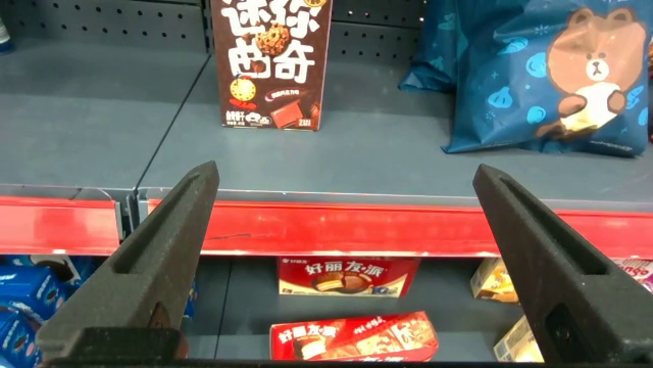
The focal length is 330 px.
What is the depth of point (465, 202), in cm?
26.4
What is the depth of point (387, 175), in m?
0.279
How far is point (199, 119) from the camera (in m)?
0.320
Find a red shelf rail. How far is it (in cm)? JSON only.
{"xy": [327, 227], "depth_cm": 25.1}
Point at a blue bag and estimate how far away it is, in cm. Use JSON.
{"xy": [540, 71], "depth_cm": 28.0}
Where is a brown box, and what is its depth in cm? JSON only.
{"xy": [270, 61], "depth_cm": 27.4}
